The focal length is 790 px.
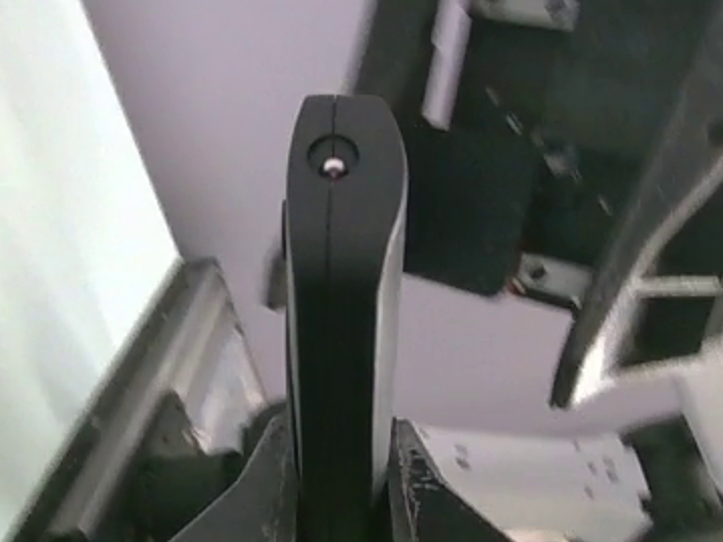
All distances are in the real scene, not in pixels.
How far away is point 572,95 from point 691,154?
0.05m

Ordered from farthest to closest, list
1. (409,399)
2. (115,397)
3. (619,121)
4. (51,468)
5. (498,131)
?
(409,399) > (115,397) > (51,468) > (498,131) > (619,121)

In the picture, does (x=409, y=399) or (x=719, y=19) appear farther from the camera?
(x=409, y=399)

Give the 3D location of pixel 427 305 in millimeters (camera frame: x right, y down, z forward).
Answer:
(66, 35, 787)

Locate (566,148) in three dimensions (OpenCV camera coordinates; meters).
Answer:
(0.061, -0.036, 0.234)

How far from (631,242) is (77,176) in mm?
448

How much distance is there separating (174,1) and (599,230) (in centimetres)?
53.5

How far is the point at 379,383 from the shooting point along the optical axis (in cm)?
10.2

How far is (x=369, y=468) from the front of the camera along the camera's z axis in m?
0.11

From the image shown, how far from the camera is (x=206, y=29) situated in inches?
26.73

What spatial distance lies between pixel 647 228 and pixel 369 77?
96mm

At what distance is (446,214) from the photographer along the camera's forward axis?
9.83 inches

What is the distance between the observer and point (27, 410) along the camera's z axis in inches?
16.67

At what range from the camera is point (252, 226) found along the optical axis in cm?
76.2

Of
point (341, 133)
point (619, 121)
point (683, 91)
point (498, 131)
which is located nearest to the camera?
point (341, 133)

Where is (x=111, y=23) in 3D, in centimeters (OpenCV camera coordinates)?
(-21.3, -21.0, 67.7)

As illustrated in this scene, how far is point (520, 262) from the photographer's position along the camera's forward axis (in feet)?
0.82

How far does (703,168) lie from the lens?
0.20m

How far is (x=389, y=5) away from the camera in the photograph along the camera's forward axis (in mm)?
246

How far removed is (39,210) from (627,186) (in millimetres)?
377

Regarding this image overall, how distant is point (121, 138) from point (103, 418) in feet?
0.80

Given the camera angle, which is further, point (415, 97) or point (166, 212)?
point (166, 212)
